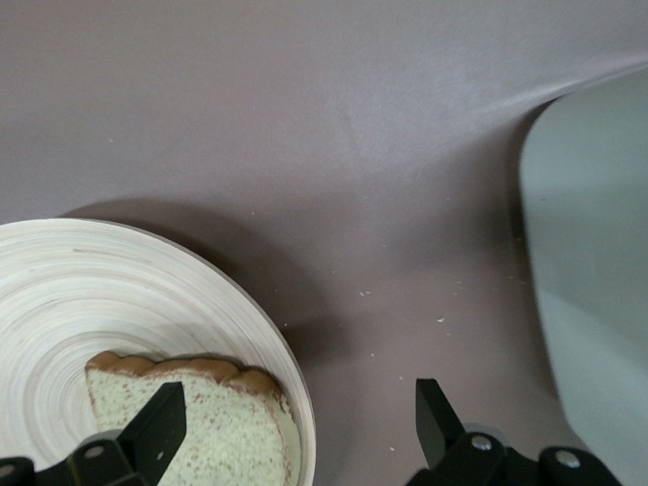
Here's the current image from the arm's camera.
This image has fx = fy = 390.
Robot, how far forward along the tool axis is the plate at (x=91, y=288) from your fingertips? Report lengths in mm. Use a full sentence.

Along the tool axis, the plate at (x=91, y=288) sits beyond the tool tip by 96mm.

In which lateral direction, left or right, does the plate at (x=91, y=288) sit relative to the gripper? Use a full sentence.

For alignment with the plate at (x=91, y=288), the direction of travel is left.

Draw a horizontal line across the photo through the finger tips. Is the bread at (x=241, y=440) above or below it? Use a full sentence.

In the photo, the bread at (x=241, y=440) is below the finger tips.

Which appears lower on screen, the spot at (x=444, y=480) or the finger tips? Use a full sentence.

The spot at (x=444, y=480) is lower in the photo.

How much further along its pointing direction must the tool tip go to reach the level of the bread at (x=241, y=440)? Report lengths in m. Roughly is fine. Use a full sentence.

In the pointing direction, the distance still to close between the jaws and the bread at (x=241, y=440) is 0.07m.

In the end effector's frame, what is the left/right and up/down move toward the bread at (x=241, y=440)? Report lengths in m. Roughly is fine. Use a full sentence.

In gripper coordinates, pointing the fingers straight at the bread at (x=241, y=440) calls for a shift of 0.04m left and 0.07m down.

